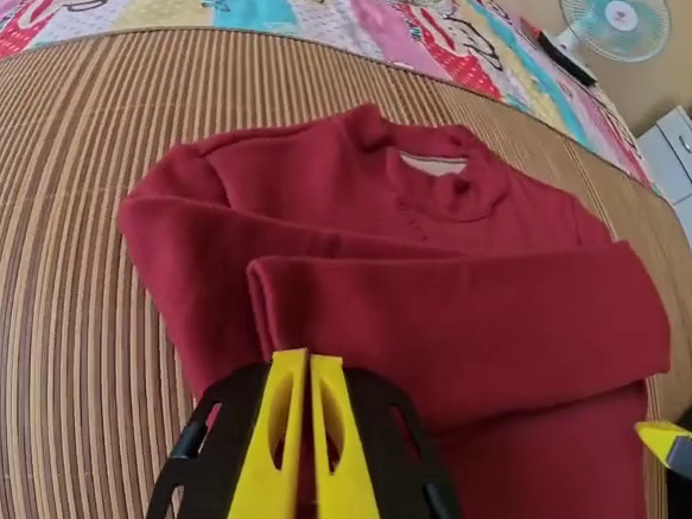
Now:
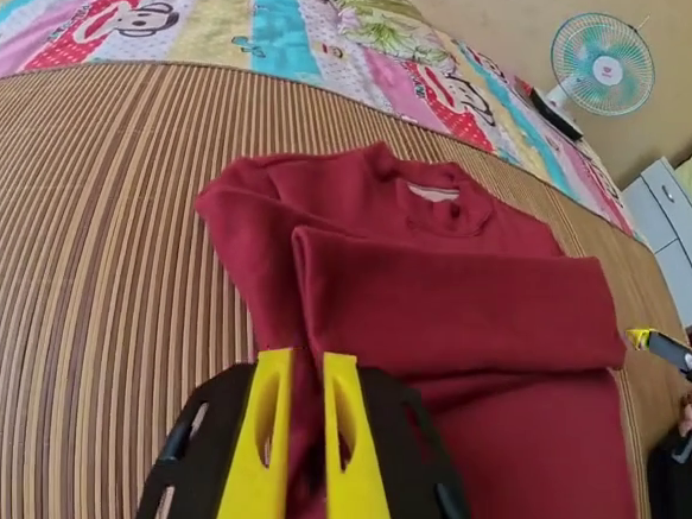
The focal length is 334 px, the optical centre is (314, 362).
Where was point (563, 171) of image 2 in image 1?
[578, 120]
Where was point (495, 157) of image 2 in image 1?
[504, 105]
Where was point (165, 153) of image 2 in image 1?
[106, 141]
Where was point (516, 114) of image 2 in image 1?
[525, 58]
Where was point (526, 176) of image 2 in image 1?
[539, 125]
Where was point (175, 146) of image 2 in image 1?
[117, 130]
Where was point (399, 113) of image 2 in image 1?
[391, 59]
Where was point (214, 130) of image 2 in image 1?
[164, 102]
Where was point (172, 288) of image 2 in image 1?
[115, 309]
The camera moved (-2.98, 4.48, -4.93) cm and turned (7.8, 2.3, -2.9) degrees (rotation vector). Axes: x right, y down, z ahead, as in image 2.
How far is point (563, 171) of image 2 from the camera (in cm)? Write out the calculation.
In image 1: (578, 120)
Lens distortion: too large to triangulate
Estimated depth ≈ 72.3 cm
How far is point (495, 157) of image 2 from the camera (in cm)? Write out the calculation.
In image 1: (504, 105)
Lens distortion: too large to triangulate
Estimated depth ≈ 57.4 cm
